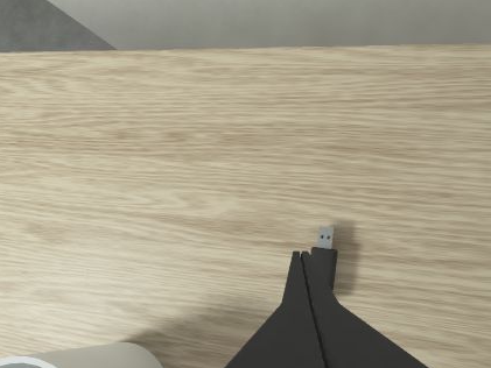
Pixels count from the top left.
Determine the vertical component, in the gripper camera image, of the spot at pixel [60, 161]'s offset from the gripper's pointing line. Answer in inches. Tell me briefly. A correction of 0.4 inches up.
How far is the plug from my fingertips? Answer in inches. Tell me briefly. Around 3.1 inches to the plug.
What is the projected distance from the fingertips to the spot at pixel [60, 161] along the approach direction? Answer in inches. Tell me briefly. Around 5.9 inches forward.
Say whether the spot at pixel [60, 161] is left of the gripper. Yes
